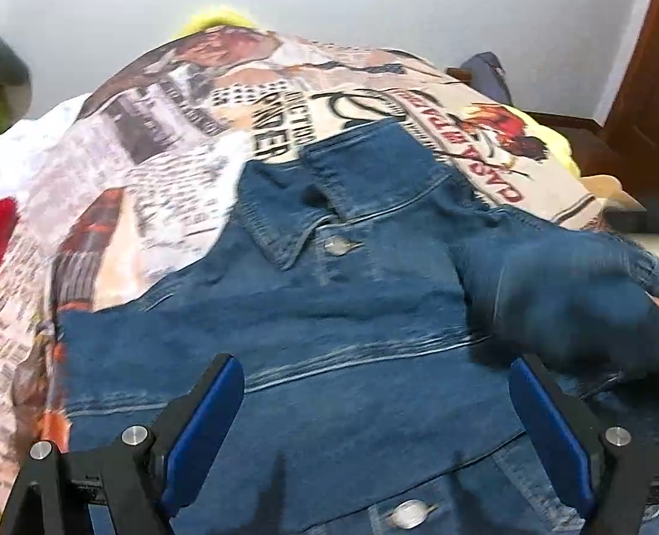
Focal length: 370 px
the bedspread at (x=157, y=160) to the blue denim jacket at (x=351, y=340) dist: 13.1 in.
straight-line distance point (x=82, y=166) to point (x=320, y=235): 15.5 in.
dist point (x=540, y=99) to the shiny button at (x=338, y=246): 77.0 in.
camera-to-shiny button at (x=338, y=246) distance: 11.5 in.
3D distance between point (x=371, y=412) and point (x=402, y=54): 29.6 in.
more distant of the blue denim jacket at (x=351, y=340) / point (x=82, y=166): Point (x=82, y=166).
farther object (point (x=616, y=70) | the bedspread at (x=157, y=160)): Point (x=616, y=70).
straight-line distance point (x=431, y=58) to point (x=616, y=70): 49.0 in.
